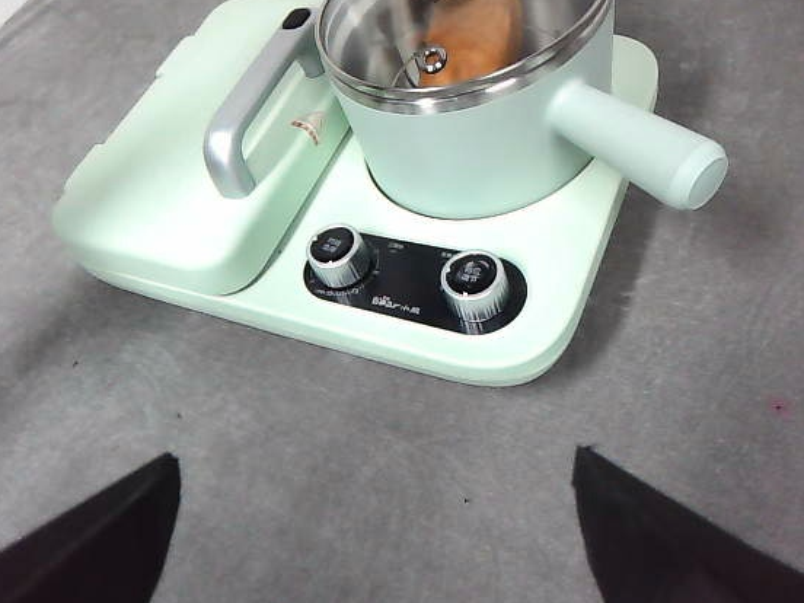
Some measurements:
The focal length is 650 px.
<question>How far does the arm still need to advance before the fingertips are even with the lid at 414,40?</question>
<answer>28.2 cm</answer>
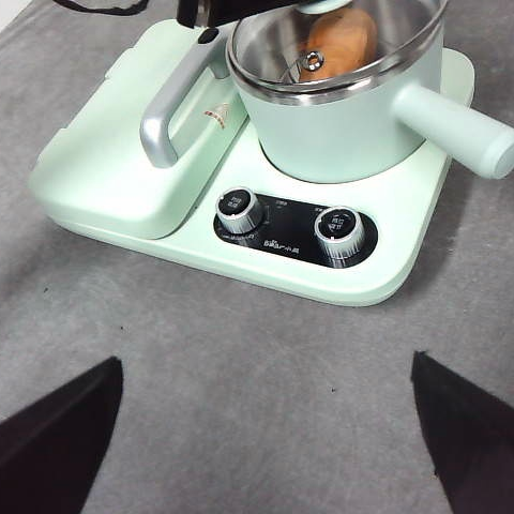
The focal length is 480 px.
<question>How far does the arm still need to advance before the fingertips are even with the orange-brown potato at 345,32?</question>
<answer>27.7 cm</answer>
